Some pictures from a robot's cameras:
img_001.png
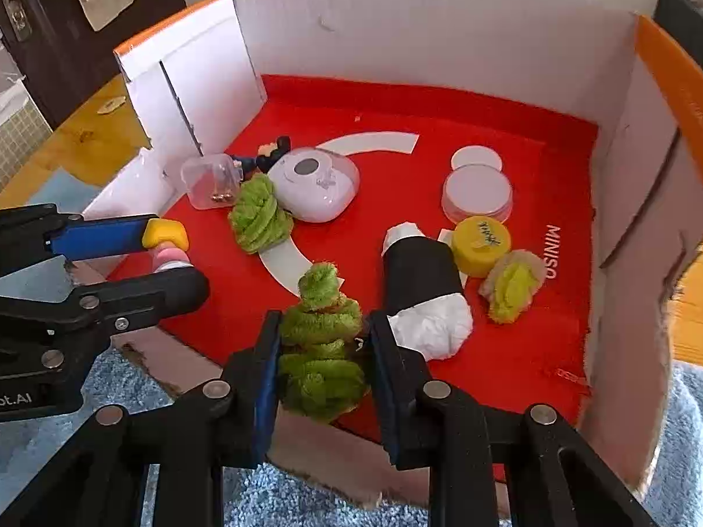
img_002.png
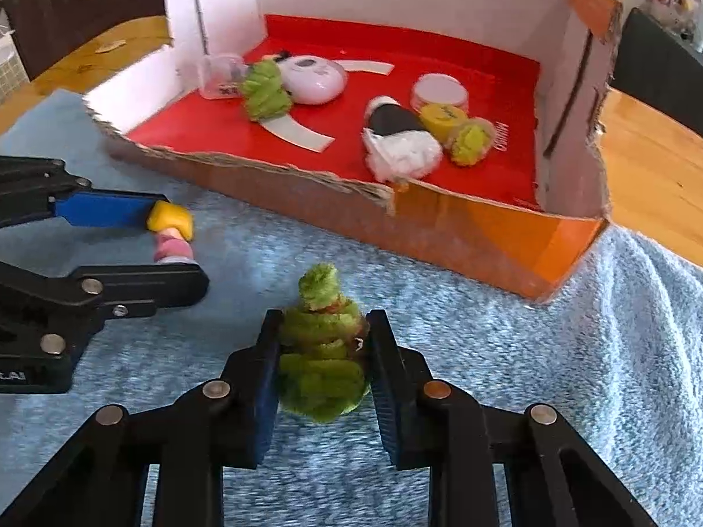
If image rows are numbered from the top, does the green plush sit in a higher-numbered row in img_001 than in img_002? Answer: Yes
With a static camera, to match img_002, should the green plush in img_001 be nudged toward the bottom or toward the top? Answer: Toward the top
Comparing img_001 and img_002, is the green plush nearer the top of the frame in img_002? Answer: Yes
